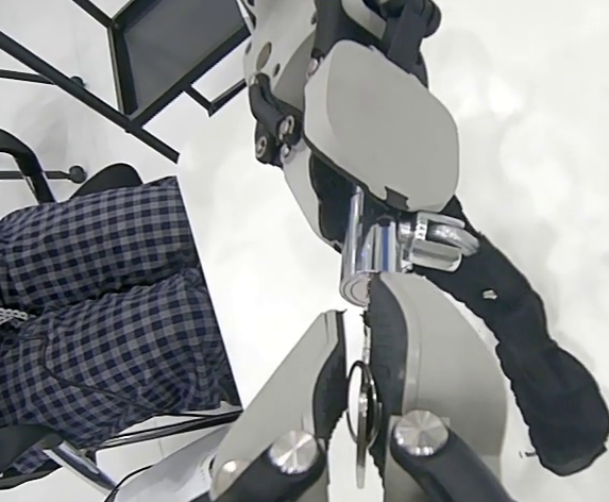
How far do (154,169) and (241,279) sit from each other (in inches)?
49.86

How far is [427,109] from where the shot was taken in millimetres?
170

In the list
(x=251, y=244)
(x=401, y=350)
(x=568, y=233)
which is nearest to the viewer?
(x=401, y=350)

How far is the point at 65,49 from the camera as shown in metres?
2.262

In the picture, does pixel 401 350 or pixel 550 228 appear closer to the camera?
pixel 401 350

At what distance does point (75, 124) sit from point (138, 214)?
1.476m

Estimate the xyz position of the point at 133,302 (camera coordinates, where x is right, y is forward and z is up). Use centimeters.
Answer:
(-22.3, 68.0, -6.6)

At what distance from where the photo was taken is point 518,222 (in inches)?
14.78

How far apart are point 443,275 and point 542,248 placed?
226 millimetres

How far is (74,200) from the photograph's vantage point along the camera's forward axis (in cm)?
81.1

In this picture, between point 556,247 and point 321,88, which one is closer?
point 321,88

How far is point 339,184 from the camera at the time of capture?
7.05 inches

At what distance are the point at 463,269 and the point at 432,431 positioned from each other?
3.88 inches

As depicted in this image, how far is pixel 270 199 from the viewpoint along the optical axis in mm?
529

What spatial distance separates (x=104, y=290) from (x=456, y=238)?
0.716 meters

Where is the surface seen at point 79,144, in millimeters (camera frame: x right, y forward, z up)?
(-819, 1984, 384)

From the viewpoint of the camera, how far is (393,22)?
0.570 feet

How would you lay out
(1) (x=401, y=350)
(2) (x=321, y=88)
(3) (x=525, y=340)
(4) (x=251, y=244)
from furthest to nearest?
1. (4) (x=251, y=244)
2. (3) (x=525, y=340)
3. (2) (x=321, y=88)
4. (1) (x=401, y=350)

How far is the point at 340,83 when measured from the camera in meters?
0.153

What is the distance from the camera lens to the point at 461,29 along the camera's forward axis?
47.1cm

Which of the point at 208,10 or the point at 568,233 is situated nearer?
the point at 568,233

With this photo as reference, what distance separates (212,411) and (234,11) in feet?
2.502

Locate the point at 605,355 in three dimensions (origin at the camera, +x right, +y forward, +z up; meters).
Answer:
(0.199, 0.309, -0.068)
